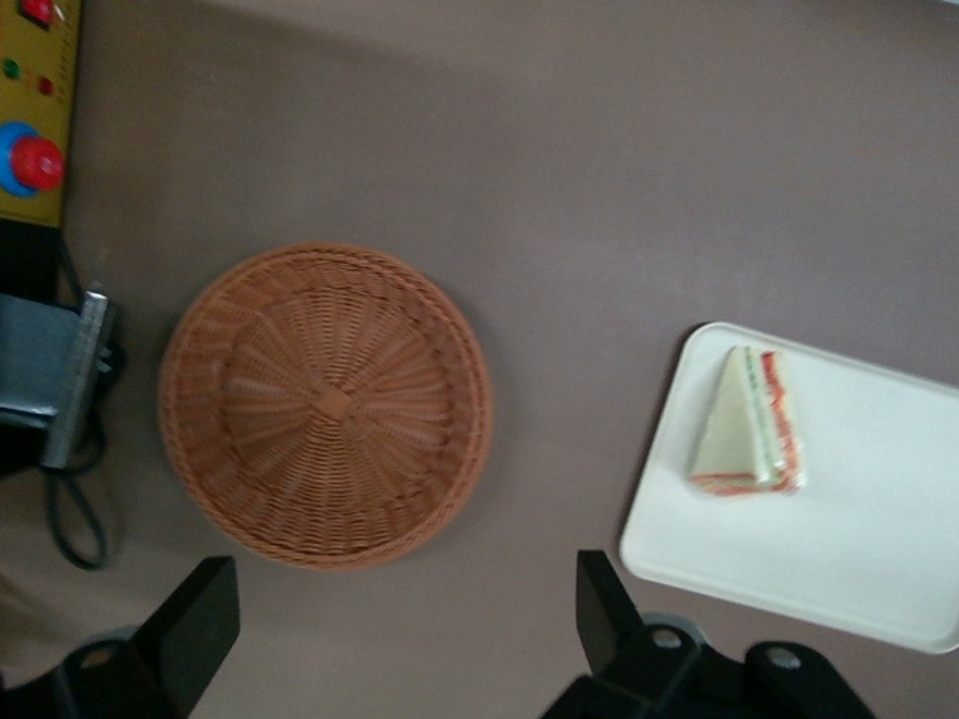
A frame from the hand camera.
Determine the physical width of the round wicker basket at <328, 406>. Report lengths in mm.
292 mm.
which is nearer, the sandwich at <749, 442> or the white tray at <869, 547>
The sandwich.
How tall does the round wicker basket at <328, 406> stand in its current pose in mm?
57 mm.
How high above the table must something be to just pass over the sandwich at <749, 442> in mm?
104 mm.
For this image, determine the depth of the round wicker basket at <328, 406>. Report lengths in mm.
557 mm.
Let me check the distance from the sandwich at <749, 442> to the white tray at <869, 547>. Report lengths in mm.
217 mm.
